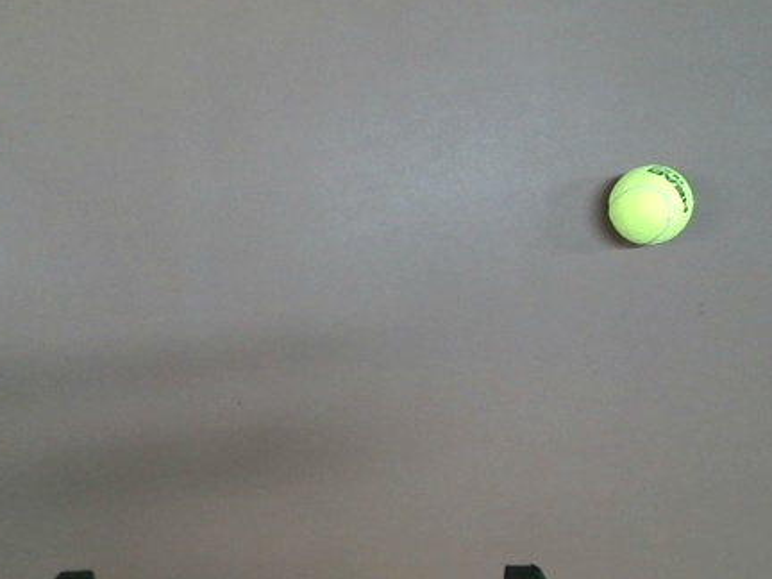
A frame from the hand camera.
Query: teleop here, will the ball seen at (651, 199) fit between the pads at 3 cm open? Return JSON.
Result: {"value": false}
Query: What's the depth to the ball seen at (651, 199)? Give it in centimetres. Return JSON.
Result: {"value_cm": 55.5}
